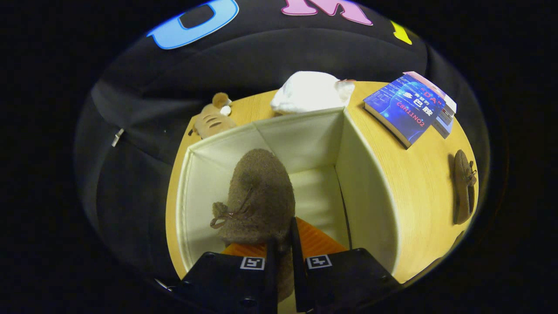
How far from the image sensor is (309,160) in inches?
9.16

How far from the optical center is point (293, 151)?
0.202 meters

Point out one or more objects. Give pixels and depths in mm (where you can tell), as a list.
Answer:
- brown fuzzy shoe [261, 192]
- glossy blue paperback book [405, 109]
- cream fabric storage box [300, 139]: 178 mm

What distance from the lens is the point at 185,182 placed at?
0.128 meters

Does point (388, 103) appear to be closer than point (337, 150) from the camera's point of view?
No

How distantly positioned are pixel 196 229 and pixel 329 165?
23.9 cm

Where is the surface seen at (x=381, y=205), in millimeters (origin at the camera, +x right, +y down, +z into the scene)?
(81, 40, 92)

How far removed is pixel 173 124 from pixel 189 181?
688 mm

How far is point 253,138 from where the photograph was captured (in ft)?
0.539

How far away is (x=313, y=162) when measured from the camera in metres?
0.239

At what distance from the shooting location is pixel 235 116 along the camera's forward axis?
42.0 cm

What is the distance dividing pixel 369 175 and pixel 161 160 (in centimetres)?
93.6

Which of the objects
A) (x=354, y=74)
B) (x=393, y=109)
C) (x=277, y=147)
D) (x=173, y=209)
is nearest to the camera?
(x=277, y=147)

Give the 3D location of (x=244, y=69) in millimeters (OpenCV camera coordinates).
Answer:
(-135, -379, 388)

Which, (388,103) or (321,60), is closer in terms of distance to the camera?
(388,103)

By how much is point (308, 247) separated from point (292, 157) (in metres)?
0.154

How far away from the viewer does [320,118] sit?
0.145m

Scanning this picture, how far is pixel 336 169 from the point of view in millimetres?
248
